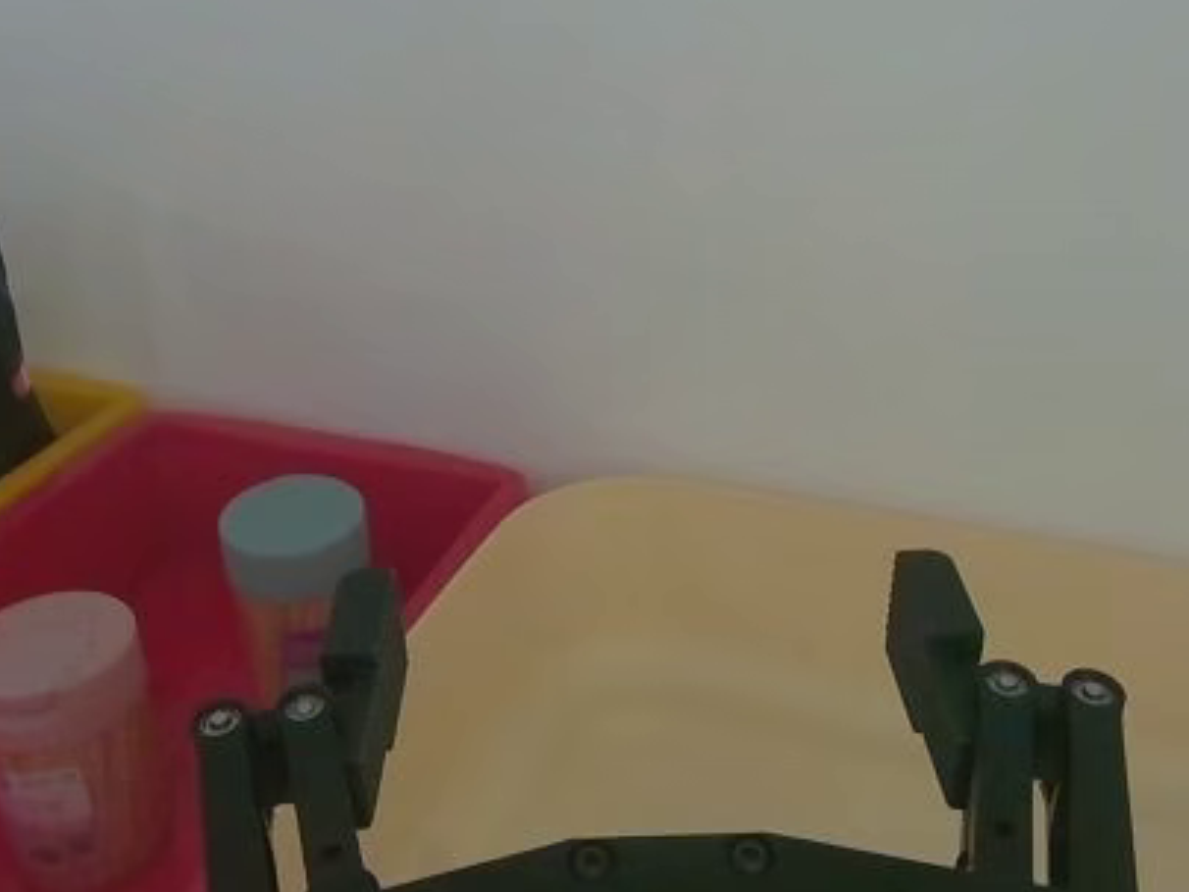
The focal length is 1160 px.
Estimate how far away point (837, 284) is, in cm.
38.9
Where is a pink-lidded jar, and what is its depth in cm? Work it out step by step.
Pixel: (54, 675)
Edge pixels: (33, 597), (105, 886)
Apparent span = √((105 − 33)² + (886 − 597)²) = 298 px
Real span ≈ 9.0 cm
Distance = focal length × real span / apparent span = 1160 × 9.0 / 298 = 35.0 cm
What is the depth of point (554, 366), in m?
0.440
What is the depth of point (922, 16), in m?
0.345
